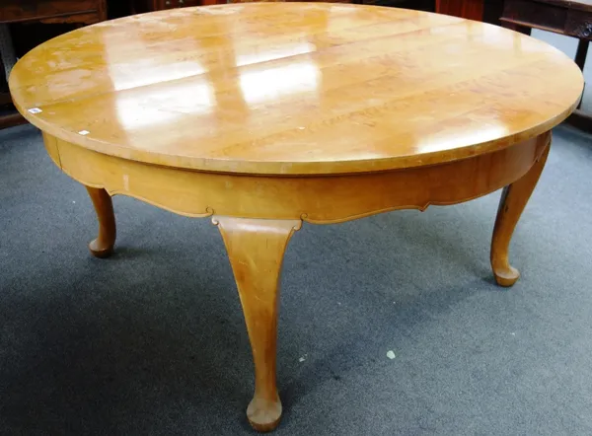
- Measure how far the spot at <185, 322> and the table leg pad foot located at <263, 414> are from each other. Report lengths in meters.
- about 0.53 metres
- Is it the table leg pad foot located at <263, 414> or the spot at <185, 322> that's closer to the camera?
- the table leg pad foot located at <263, 414>
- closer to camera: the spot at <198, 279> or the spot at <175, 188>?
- the spot at <175, 188>
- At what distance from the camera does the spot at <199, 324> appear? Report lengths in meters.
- about 2.87 metres
